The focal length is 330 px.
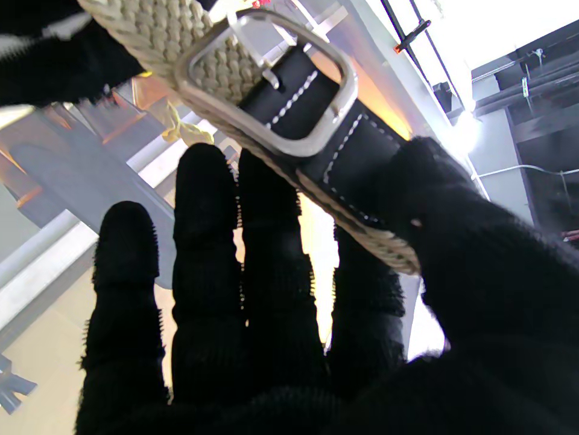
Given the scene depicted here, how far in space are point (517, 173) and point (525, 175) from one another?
102 millimetres

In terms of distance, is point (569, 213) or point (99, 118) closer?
point (99, 118)

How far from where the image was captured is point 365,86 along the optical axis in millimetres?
863

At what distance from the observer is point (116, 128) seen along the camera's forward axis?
15.83 inches

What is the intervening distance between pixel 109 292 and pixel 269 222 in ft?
0.179

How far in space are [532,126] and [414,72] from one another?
3536 millimetres

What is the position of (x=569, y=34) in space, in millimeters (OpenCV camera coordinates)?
(2976, -1950, 3615)

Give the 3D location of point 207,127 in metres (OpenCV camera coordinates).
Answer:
(-0.125, -0.135, 0.490)

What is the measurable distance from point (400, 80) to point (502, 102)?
3778 mm

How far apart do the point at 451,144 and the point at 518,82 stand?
3673 millimetres

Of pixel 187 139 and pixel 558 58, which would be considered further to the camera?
pixel 558 58

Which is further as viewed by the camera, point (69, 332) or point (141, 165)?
point (141, 165)

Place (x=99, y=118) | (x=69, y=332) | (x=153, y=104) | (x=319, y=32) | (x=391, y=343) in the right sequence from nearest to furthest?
(x=391, y=343) < (x=69, y=332) < (x=99, y=118) < (x=153, y=104) < (x=319, y=32)

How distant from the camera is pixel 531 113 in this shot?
374.4cm

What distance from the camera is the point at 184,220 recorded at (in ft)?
0.331

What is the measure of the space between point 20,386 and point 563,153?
4.534m

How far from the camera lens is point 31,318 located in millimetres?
303

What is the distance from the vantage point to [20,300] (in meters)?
0.301

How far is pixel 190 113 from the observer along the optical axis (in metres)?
0.478

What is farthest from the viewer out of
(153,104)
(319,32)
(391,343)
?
(319,32)

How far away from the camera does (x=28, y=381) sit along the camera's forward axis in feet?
0.952

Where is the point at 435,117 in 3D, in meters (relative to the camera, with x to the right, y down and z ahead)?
(0.465, -0.321, 1.081)

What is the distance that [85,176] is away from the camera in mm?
367
